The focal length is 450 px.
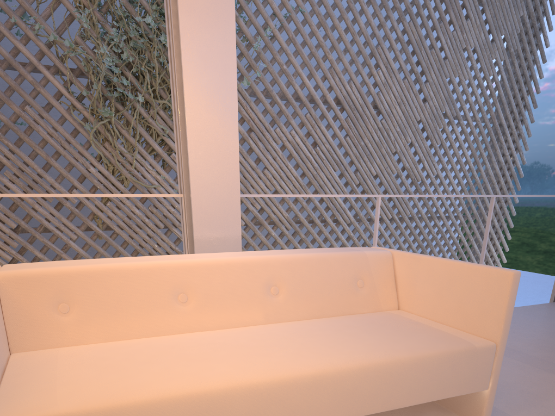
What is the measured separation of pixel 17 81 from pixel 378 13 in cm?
232

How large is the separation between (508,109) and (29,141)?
3.77m

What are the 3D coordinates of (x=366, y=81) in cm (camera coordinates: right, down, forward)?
(62, -81, 368)

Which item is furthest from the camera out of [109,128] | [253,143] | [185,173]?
[253,143]

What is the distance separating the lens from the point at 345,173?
3625 mm

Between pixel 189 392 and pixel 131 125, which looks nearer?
pixel 189 392

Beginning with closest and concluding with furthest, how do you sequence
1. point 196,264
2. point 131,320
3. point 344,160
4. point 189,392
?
point 189,392
point 131,320
point 196,264
point 344,160

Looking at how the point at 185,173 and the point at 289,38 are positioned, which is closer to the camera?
the point at 185,173

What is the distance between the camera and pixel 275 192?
3.41 metres

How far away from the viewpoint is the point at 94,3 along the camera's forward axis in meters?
2.78

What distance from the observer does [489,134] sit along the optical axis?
439cm

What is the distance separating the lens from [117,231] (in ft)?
9.22

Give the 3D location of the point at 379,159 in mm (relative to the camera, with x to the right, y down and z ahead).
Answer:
(773, -336, 3795)

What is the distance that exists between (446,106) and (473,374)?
3.50m

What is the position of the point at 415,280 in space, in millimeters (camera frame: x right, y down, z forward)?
(350, 174, 1157)

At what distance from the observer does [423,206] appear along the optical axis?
4131 millimetres

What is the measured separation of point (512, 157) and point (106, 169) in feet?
12.0

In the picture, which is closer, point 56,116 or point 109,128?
point 109,128

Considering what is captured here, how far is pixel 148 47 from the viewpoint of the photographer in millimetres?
2928

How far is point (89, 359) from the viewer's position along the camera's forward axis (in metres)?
0.76

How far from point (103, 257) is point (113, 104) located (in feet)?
5.76

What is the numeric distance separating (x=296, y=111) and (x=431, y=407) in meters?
2.62

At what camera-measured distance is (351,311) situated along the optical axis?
114cm
